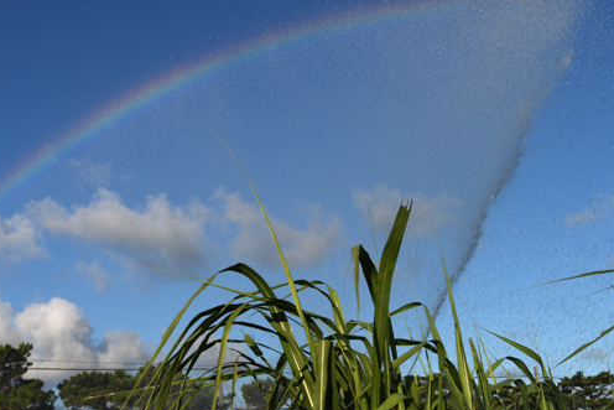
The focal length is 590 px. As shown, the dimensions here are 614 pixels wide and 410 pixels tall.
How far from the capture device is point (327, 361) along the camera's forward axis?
1.02m

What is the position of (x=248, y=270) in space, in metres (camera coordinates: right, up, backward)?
(-0.13, -0.14, -1.27)

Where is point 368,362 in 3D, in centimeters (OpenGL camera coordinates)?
(13, -33, -126)

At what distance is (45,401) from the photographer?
33.4 metres

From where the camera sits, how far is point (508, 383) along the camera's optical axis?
196cm

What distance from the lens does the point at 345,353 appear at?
4.17 ft

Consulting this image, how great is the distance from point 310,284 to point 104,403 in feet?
125

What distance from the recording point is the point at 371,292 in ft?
4.15

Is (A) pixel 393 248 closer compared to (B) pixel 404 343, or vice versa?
(A) pixel 393 248

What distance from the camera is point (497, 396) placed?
5.65 ft

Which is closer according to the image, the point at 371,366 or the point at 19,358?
the point at 371,366

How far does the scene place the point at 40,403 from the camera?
3312 centimetres

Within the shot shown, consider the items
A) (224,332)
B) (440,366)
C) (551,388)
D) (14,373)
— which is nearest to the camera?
(224,332)

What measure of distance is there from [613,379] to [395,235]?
1479 mm

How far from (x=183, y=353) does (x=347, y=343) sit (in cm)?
35

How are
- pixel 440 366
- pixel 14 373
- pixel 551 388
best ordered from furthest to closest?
pixel 14 373
pixel 551 388
pixel 440 366

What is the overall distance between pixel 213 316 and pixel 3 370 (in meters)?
36.9

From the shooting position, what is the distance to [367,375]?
1289 millimetres

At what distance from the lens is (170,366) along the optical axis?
1.28 metres

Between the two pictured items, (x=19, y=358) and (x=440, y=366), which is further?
(x=19, y=358)

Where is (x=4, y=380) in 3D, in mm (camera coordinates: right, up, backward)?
(-17381, -10153, -32579)

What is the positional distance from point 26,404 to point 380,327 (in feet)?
119

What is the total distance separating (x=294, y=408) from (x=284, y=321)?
0.61 ft
